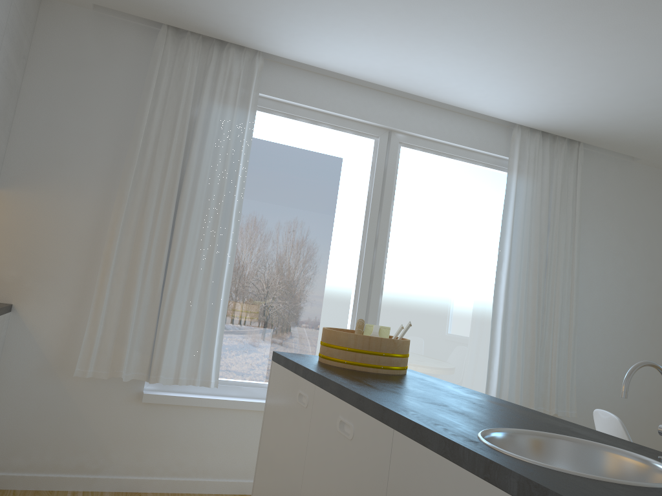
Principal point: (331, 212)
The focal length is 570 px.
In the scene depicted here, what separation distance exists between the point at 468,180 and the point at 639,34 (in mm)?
1695

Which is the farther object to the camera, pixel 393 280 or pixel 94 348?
pixel 393 280

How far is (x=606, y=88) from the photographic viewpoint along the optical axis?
11.4 ft

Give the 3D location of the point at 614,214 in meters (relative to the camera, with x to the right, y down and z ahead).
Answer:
(2.31, 0.02, 4.67)

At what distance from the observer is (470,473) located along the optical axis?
1109mm

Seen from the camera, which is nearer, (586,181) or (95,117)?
(95,117)

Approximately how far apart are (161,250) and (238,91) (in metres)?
1.10

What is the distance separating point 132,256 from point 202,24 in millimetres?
1419

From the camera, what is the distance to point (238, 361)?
3.59 meters

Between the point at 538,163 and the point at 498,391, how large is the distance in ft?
5.64

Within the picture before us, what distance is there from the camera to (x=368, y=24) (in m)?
3.11

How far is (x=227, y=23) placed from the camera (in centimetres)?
333

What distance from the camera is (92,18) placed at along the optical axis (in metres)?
3.40

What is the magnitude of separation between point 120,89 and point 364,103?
159 centimetres

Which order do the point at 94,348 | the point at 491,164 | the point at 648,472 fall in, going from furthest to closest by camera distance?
the point at 491,164
the point at 94,348
the point at 648,472

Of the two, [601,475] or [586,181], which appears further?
[586,181]

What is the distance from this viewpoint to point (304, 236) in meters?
3.82

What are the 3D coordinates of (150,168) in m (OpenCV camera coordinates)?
(-1.06, -0.25, 3.37)

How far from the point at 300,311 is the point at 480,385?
4.89 ft

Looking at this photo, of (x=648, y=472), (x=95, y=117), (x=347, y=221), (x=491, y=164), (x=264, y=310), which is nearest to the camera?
(x=648, y=472)

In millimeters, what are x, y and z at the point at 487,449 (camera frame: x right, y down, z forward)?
(313, 475, 1142)

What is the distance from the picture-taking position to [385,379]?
207cm

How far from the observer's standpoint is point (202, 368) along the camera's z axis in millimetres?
3347
